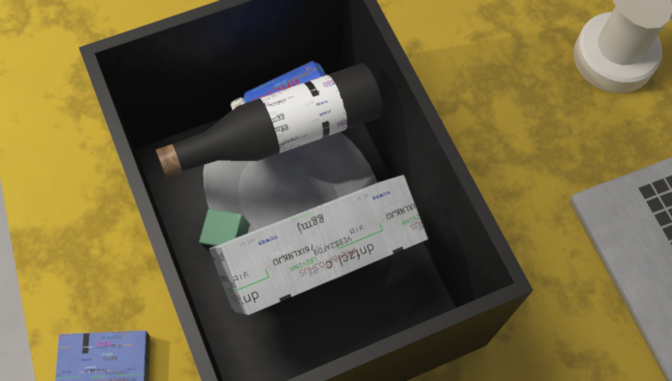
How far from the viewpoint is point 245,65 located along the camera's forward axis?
97.5 cm

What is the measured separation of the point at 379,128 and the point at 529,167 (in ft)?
0.657

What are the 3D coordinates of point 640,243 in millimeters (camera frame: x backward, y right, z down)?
(-1000, 362, 63)

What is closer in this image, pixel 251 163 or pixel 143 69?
pixel 143 69

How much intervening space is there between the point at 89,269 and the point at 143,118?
18.6 centimetres

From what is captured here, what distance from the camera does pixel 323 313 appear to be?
0.964 metres

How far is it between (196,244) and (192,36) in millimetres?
250

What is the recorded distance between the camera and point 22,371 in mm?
1769

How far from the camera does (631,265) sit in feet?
3.243

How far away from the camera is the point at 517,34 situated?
112.6 cm

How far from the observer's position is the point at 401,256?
0.994 meters

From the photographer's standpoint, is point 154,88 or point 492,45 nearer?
point 154,88

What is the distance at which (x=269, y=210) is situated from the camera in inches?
37.76

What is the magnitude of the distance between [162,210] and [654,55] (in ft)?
2.128

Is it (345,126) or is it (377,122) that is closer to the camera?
(345,126)

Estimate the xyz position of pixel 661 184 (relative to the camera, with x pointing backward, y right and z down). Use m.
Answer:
(-1.030, 0.398, -0.007)

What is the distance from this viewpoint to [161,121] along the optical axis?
1.006 meters
